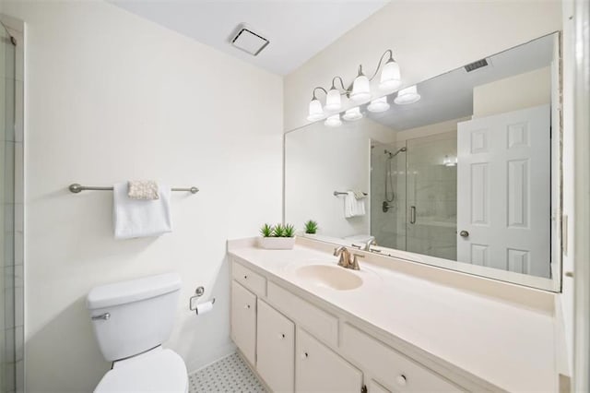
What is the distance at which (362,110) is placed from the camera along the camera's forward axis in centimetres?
153

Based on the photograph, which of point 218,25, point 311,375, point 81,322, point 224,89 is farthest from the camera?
point 224,89

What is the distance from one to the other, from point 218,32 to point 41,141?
47.9 inches

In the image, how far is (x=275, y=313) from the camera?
1.24 meters

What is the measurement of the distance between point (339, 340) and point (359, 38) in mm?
1753

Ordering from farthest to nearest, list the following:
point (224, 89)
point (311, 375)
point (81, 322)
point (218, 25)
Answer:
point (224, 89)
point (218, 25)
point (81, 322)
point (311, 375)

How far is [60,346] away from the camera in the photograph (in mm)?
1161

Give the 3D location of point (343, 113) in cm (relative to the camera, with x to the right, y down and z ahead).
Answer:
(37, -63, 166)

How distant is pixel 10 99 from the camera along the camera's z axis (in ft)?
3.42

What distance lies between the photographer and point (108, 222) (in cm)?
128

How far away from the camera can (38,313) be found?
3.65 feet

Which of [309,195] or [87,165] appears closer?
[87,165]

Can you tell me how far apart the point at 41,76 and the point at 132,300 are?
1.25m

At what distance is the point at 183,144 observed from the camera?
154 cm

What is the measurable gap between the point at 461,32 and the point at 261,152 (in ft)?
4.85

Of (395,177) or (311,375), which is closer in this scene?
(311,375)

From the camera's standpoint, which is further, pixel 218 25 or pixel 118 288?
pixel 218 25

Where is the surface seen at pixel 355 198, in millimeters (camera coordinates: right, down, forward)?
(449, 17, 1628)

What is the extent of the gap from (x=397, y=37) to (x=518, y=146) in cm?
86

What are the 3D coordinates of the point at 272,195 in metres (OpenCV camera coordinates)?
(-0.21, -0.01, 2.04)

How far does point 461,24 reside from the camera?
1.04 m

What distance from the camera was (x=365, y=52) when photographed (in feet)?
4.69

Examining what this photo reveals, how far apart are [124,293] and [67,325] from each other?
0.37m
